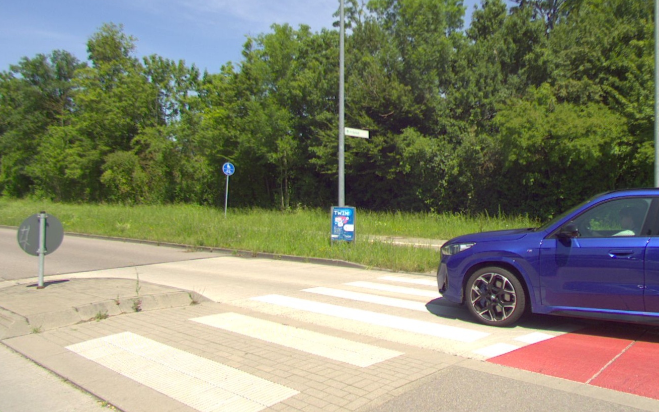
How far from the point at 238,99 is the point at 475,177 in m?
15.6

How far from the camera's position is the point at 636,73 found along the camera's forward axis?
56.3 ft

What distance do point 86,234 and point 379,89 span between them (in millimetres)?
12828

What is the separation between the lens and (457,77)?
75.1ft

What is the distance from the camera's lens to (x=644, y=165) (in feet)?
55.8

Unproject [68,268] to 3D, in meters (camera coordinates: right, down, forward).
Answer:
(-5.50, 1.27, 11.38)

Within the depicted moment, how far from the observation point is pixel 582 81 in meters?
19.2

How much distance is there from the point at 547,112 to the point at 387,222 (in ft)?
26.4

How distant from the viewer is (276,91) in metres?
33.3

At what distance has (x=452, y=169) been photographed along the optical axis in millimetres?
20657

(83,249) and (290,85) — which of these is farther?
(290,85)

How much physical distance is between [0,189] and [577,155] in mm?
74636

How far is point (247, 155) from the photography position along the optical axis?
93.3 ft

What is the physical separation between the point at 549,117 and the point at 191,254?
44.9 feet

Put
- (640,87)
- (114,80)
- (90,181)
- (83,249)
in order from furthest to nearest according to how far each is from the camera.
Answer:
1. (114,80)
2. (90,181)
3. (640,87)
4. (83,249)

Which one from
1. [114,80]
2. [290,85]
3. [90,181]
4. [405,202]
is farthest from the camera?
[114,80]

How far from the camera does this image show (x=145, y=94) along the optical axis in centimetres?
4413

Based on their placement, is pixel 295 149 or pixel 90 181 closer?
pixel 295 149

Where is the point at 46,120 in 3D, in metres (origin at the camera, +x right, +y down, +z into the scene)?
(-31.18, -9.26, 58.83)

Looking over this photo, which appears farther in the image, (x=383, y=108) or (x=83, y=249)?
(x=383, y=108)

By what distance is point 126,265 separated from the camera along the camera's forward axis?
11.8 metres

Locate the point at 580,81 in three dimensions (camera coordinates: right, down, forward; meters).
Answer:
(11.40, -5.46, 21.52)

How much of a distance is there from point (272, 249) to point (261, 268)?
2.30 m
